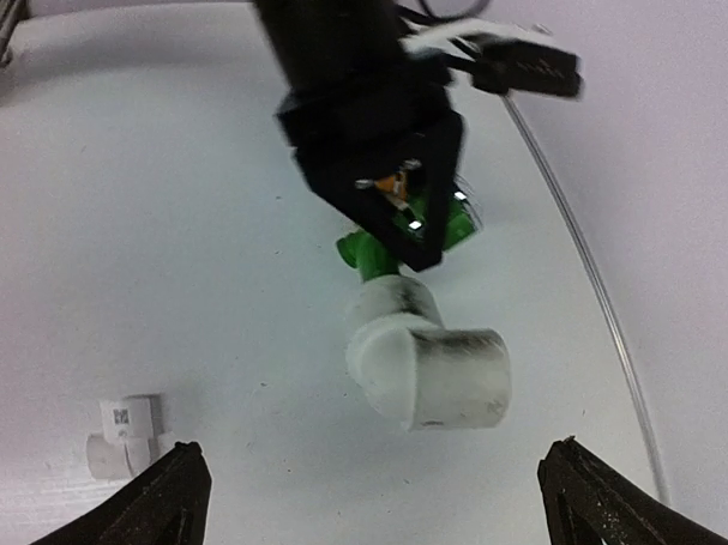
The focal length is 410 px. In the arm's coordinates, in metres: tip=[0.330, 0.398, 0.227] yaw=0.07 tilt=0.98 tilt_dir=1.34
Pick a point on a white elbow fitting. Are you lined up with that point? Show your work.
White elbow fitting: pixel (426, 364)
Going straight down, the gripper lands at: (258, 453)
Gap right in the image ≈ 0.021 m
Gap up in the image ≈ 0.033 m
Image right, in the arm's axes = (cos(yaw), sin(yaw)) = (cos(0.07), sin(0.07)) = (0.998, 0.070)
Image up, in the arm's axes = (-sin(yaw), cos(yaw)) = (-0.070, 0.998)
Move = gap right · image right + gap up · image up = 0.021 · (0.998, 0.070) + 0.033 · (-0.070, 0.998) = (0.019, 0.034) m
New position = tip + move = (0.330, 0.398) + (0.019, 0.034) = (0.349, 0.432) m
Length of the move = √(0.019² + 0.034²) = 0.039 m
Lined up (within 0.02 m)? 0.039 ≥ 0.02, so no
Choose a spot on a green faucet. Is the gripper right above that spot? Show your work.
Green faucet: pixel (373, 255)
Going straight down, the gripper lands at: (258, 453)
Gap right in the image ≈ 0.029 m
Gap up in the image ≈ 0.101 m
Image right, in the arm's axes = (cos(yaw), sin(yaw)) = (cos(0.07), sin(0.07)) = (0.998, 0.070)
Image up, in the arm's axes = (-sin(yaw), cos(yaw)) = (-0.070, 0.998)
Move = gap right · image right + gap up · image up = 0.029 · (0.998, 0.070) + 0.101 · (-0.070, 0.998) = (0.022, 0.103) m
New position = tip + move = (0.330, 0.398) + (0.022, 0.103) = (0.352, 0.501) m
Length of the move = √(0.022² + 0.103²) = 0.105 m
Lined up (within 0.02 m)? 0.105 ≥ 0.02, so no
